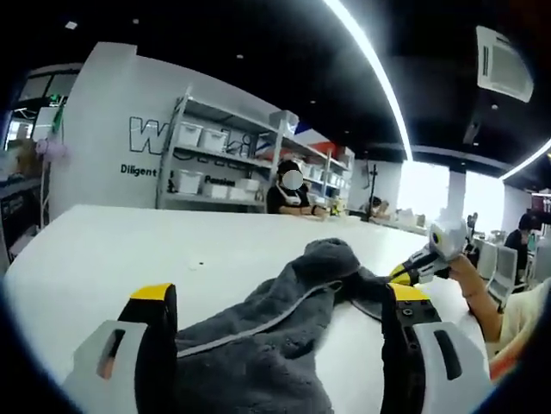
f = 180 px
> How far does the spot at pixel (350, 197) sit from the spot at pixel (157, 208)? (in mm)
Best guess: 5411 millimeters.
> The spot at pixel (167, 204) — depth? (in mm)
Roughly 2176 millimeters from the viewpoint.
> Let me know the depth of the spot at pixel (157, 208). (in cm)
Roughly 213.1 centimeters.
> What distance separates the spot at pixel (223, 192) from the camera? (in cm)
Looks like 232.3 centimeters.
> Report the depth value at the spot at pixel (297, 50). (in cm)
About 175.4 centimeters from the camera.
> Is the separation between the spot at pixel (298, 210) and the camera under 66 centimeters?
nope
